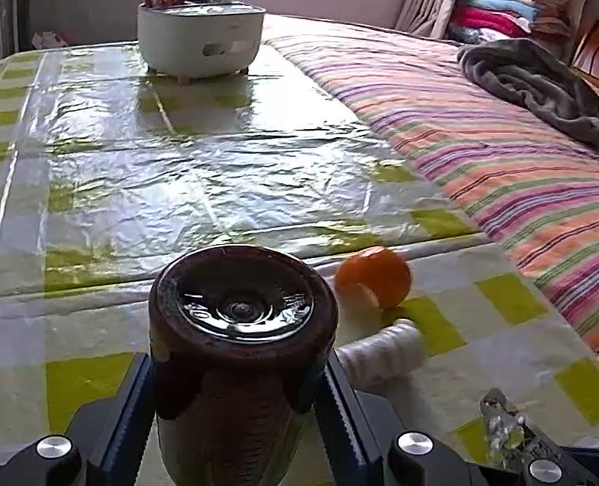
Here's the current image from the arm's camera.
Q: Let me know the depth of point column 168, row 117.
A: 0.544 metres
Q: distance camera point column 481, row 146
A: 0.641 metres
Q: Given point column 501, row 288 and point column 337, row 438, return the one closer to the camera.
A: Point column 337, row 438
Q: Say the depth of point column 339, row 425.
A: 0.088 metres
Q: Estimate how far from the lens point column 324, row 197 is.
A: 0.443 metres
